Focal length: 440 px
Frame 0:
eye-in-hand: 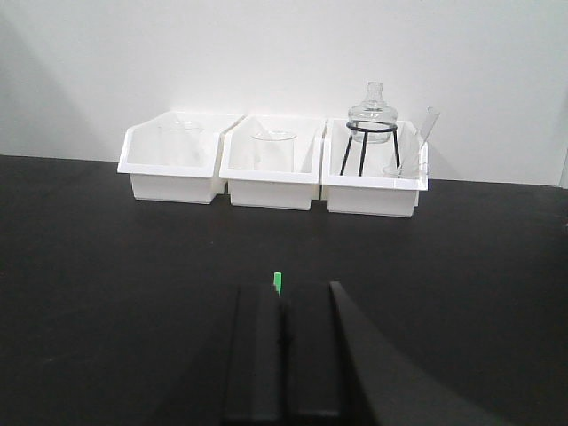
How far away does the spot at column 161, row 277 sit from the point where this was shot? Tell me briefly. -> About 496 millimetres.
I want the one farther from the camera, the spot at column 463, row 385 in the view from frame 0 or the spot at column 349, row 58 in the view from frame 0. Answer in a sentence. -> That's the spot at column 349, row 58 in the view from frame 0.
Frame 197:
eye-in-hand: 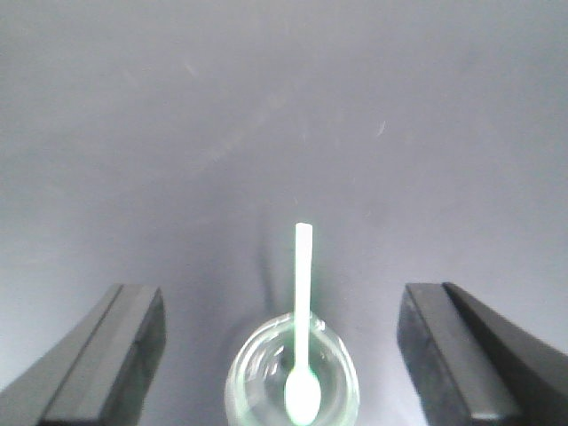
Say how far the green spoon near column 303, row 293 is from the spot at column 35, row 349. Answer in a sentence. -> It's about 142 millimetres.
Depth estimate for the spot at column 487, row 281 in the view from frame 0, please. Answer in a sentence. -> That's 500 millimetres.
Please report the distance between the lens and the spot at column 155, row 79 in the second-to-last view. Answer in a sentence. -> I'd say 864 millimetres.
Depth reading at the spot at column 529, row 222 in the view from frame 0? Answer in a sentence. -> Its depth is about 665 millimetres.
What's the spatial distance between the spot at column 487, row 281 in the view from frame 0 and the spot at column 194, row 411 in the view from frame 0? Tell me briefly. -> Roughly 499 millimetres in a straight line.
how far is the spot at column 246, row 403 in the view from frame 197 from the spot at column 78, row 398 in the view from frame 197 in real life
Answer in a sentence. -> The distance is about 158 millimetres.
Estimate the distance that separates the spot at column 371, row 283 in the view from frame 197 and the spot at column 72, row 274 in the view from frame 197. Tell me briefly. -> Just about 163 millimetres.
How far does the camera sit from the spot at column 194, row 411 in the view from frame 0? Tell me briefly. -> 69 millimetres or so.
